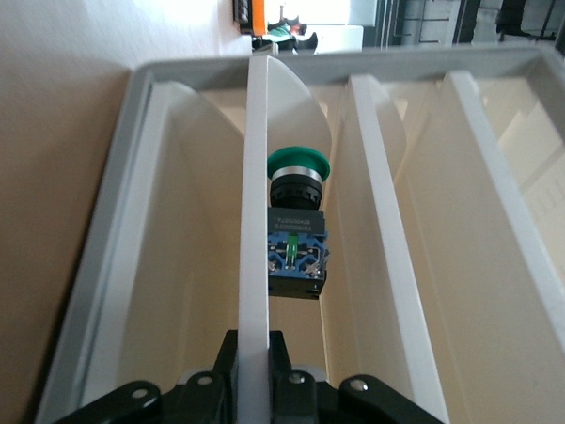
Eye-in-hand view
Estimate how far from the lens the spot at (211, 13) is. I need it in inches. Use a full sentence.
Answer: The spot at (211, 13) has a depth from the camera of 21.4in.
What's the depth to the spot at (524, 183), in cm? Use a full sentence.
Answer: Measured from the camera, the spot at (524, 183) is 26.9cm away.
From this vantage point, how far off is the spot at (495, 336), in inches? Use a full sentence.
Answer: The camera sees the spot at (495, 336) at a depth of 7.7in.
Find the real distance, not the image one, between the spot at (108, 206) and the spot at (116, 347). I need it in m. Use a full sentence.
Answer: Going straight from the spot at (108, 206) to the spot at (116, 347) covers 0.070m.
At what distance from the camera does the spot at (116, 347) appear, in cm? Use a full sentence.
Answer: The camera sees the spot at (116, 347) at a depth of 15.9cm.
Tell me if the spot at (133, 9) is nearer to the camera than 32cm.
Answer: yes
